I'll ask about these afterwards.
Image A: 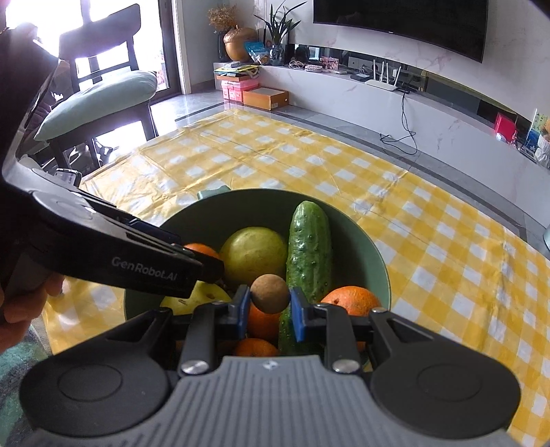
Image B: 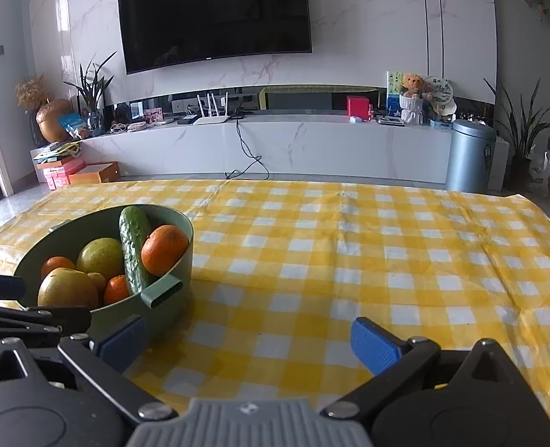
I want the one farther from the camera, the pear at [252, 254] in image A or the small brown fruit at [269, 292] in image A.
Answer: the pear
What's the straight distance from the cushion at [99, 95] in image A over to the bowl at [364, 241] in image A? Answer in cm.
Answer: 88.5 cm
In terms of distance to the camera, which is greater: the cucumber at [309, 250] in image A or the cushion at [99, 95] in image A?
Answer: the cushion
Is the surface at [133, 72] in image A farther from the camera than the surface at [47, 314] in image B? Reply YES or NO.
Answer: YES
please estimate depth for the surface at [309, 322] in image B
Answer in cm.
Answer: 29.3 cm
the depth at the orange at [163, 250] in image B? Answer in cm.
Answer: 25.6 cm
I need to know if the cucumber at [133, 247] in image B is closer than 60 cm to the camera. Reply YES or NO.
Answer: YES
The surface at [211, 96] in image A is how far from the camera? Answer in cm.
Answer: 216.7 cm
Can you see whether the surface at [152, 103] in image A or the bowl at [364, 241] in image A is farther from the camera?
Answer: the surface at [152, 103] in image A
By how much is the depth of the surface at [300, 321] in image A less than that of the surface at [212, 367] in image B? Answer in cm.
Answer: 15.3 cm
